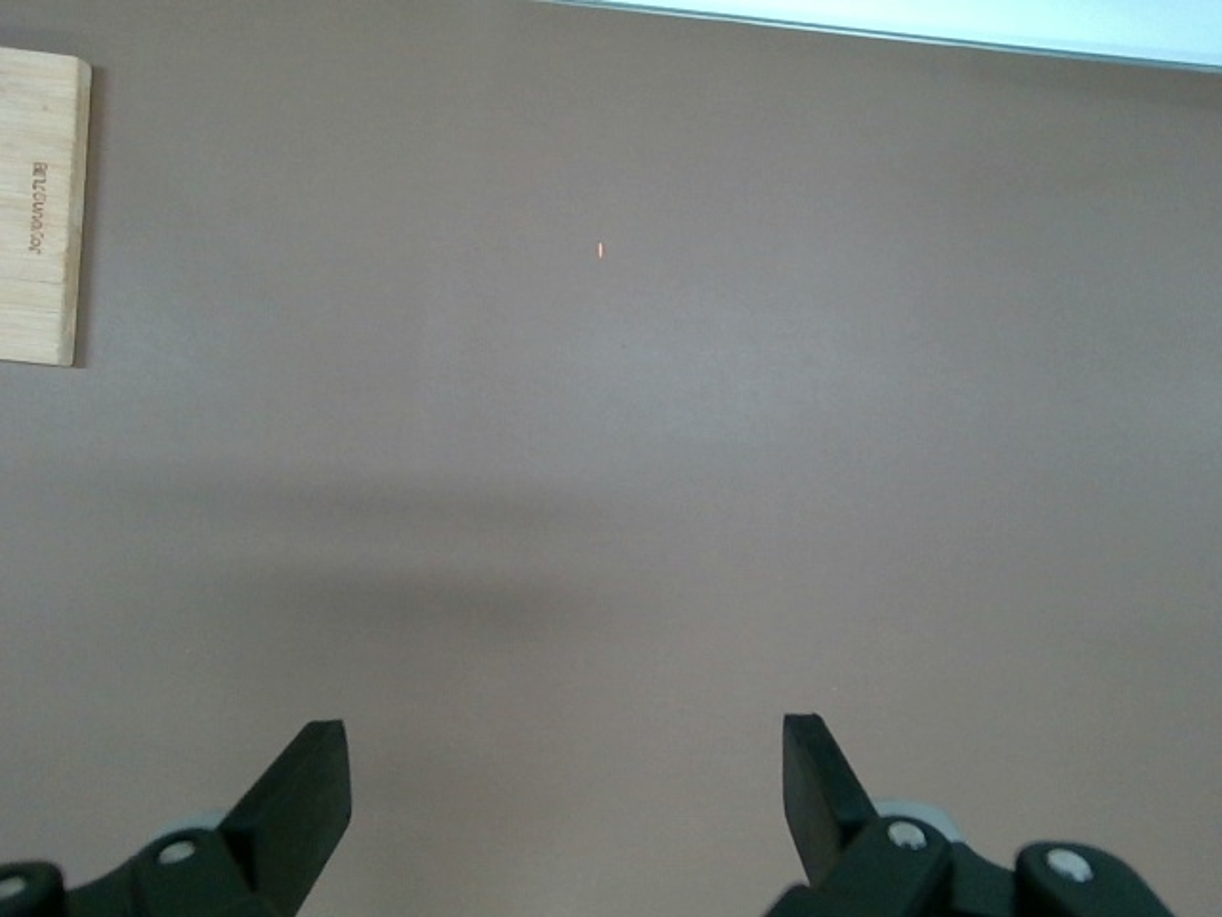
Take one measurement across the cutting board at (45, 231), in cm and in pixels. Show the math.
True size ≈ 23.7 cm
Edges: (45, 54), (45, 363)
Apparent size = 363 - 54 = 309 px
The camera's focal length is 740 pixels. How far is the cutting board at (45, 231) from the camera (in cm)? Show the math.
Depth = focal length * true size / apparent size = 740 * 23.7 / 309 = 56.8 cm
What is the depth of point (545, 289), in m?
0.593
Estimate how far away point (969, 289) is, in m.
0.599
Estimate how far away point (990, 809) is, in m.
0.617
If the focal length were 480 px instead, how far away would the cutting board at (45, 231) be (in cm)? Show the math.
Depth = focal length * true size / apparent size = 480 * 23.7 / 309 = 36.8 cm
